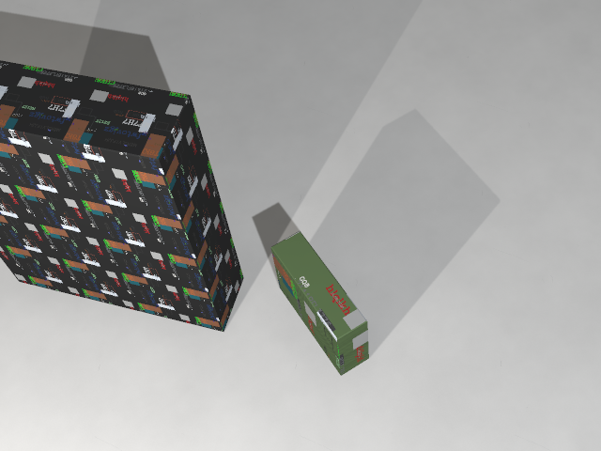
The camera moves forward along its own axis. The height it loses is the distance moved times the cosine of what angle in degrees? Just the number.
32
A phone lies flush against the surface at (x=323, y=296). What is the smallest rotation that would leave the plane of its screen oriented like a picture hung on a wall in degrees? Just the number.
90
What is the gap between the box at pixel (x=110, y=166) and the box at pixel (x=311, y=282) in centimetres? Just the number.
3.4
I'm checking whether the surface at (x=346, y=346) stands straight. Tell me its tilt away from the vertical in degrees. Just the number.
0
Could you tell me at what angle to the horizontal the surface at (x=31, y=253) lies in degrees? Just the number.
90
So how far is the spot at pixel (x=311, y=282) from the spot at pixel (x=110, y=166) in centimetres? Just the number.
19.4
